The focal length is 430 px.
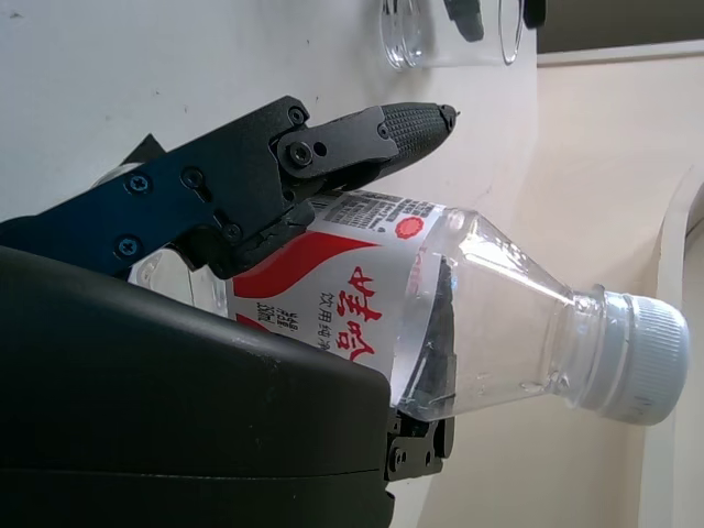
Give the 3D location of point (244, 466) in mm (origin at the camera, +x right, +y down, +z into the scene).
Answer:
(-17, 29, 62)

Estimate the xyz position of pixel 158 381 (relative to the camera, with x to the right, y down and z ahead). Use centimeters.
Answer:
(-2.6, 1.5, 5.5)

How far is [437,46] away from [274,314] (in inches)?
10.63

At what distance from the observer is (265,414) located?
0.064 metres

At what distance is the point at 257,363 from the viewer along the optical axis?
64 mm

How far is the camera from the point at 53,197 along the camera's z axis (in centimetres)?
14.2

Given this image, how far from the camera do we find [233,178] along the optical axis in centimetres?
8.0

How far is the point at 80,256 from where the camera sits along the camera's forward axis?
0.220 ft

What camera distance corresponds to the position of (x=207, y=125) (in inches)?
7.52

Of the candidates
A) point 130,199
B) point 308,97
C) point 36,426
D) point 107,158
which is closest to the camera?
point 36,426

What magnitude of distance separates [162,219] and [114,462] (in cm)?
3.9

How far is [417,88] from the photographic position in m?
0.366

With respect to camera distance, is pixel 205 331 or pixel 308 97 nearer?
pixel 205 331

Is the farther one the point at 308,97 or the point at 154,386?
the point at 308,97

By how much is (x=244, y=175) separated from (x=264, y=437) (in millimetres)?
46

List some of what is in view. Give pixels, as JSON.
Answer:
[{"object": "bottle", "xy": [485, 320]}]

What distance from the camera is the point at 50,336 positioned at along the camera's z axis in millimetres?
48

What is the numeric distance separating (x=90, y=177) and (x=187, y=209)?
10.3cm
